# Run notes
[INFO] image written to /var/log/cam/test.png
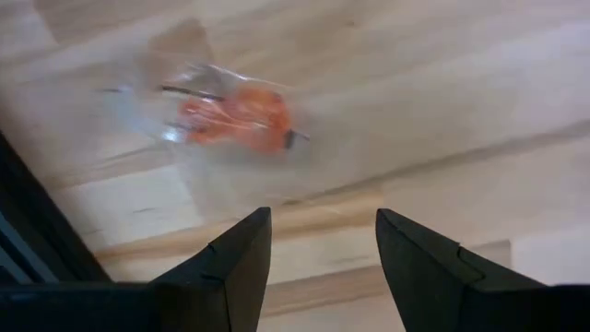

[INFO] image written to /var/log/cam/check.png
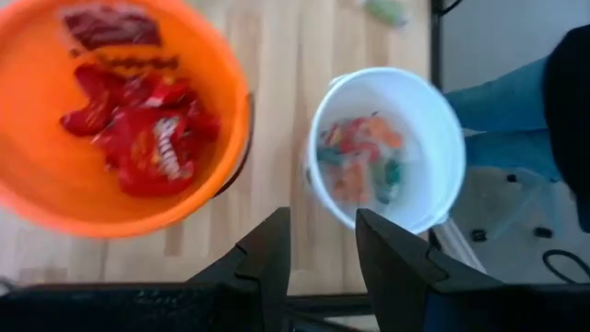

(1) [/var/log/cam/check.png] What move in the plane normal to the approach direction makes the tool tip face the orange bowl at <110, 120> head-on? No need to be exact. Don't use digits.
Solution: Left by seventeen centimetres, up by one centimetre.
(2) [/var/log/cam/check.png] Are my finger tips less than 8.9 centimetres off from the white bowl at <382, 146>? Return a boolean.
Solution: False
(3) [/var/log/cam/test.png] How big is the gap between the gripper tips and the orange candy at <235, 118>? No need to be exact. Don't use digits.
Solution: Five centimetres.
